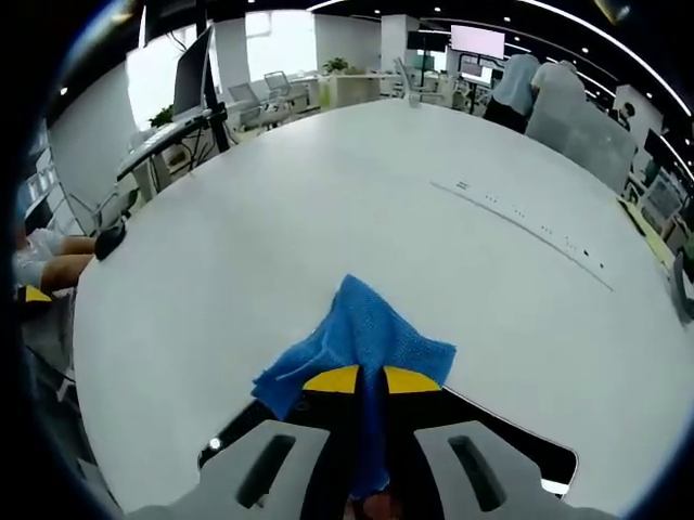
nearer the camera? the white bench seen at x=325, y=195 or the blue cleaning cloth seen at x=358, y=336
The blue cleaning cloth

How far is the spot at x=244, y=101 from me, looking through this camera? I need it in inches. A rough figure will do.
~73 inches

Camera-to-spot at x=326, y=226 range? I need it in inches. A rough figure will do.
~9 inches

If I'm looking through this camera, how far away is the spot at x=511, y=332? I need it in inches. A rough figure will do.
~6 inches

Tell me the distance between the camera and the spot at x=364, y=289. I need it in inches. A rough figure will do.
~6 inches

Compute the depth of the spot at x=529, y=300 in camera coordinates. I need it in inches. A rough figure will do.
~7 inches

Estimate the true distance between the blue cleaning cloth seen at x=358, y=336 and the spot at x=378, y=275. I need it in inches. A rough figure will do.
~3 inches

